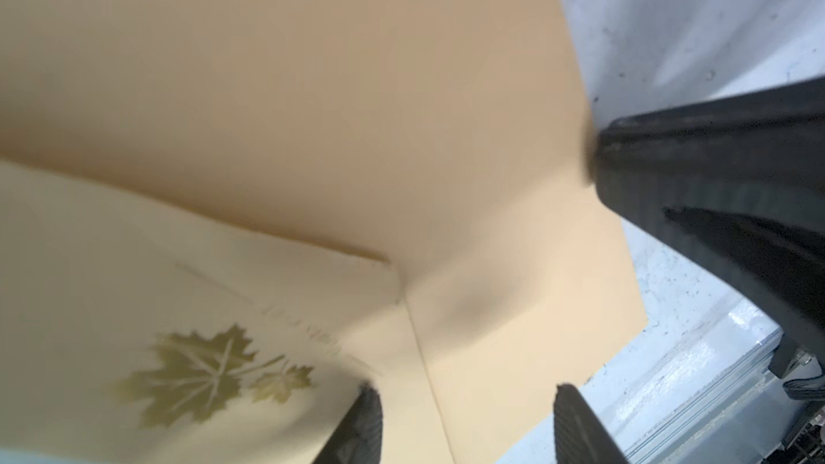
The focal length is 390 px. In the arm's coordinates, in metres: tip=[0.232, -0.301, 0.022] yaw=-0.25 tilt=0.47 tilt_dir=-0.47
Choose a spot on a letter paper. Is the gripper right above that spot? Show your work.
Letter paper: at (58, 313)
Where the gripper would land: (429, 368)
Offset right in the image ≈ -0.056 m
Offset up in the image ≈ 0.049 m
Image right, in the arm's axes = (cos(yaw), sin(yaw)) = (cos(-0.25), sin(-0.25)) = (0.969, -0.247)
Image up, in the arm's axes = (-sin(yaw), cos(yaw)) = (0.247, 0.969)
Move = offset right × image right + offset up × image up = -0.056 × (0.969, -0.247) + 0.049 × (0.247, 0.969) = (-0.042, 0.061) m
Goal = tip + move = (0.232, -0.301) + (-0.042, 0.061) = (0.190, -0.240) m
Distance to move = √((-0.042)² + 0.061²) = 0.074 m
Lined up (within 0.02 m)? 0.074 ≥ 0.02, so no
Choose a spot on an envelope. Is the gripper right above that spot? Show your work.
Envelope: at (240, 41)
Where the gripper would land: (429, 368)
Offset right in the image ≈ -0.024 m
Offset up in the image ≈ 0.082 m
Image right, in the arm's axes = (cos(yaw), sin(yaw)) = (cos(-0.25), sin(-0.25)) = (0.969, -0.247)
Image up, in the arm's axes = (-sin(yaw), cos(yaw)) = (0.247, 0.969)
Move = offset right × image right + offset up × image up = -0.024 × (0.969, -0.247) + 0.082 × (0.247, 0.969) = (-0.003, 0.085) m
Goal = tip + move = (0.232, -0.301) + (-0.003, 0.085) = (0.229, -0.216) m
Distance to move = √((-0.003)² + 0.085²) = 0.085 m
Lined up (within 0.02 m)? 0.085 ≥ 0.02, so no
